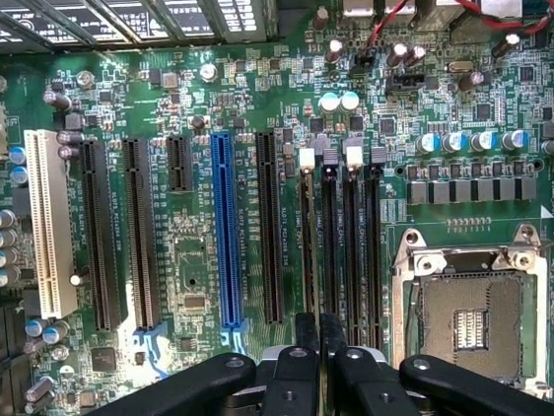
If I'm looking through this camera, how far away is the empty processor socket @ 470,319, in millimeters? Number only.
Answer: 187
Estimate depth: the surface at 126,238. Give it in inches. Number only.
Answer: 7.5
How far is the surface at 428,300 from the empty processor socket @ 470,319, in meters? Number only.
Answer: 0.024
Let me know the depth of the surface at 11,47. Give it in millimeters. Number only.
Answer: 181
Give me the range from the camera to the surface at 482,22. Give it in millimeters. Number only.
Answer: 159
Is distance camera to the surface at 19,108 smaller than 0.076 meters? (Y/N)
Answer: N.
